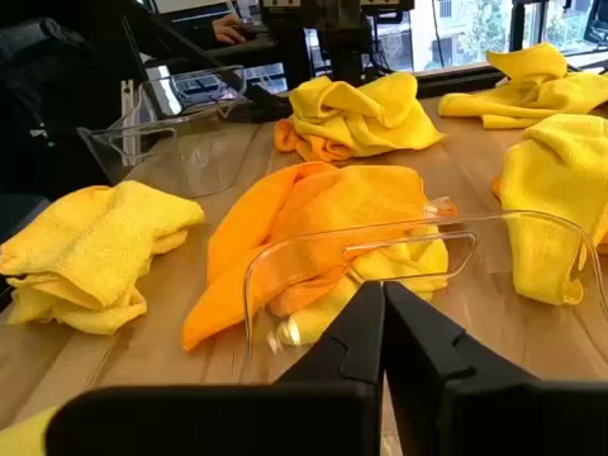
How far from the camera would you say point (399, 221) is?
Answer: It's 35.3cm away.
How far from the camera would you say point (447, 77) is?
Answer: It's 74.2cm away.
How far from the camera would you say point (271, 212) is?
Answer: It's 42.4cm away.
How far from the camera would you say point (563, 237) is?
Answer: It's 27.2cm away.
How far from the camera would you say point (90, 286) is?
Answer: It's 33.9cm away.
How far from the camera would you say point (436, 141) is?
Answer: It's 53.1cm away.
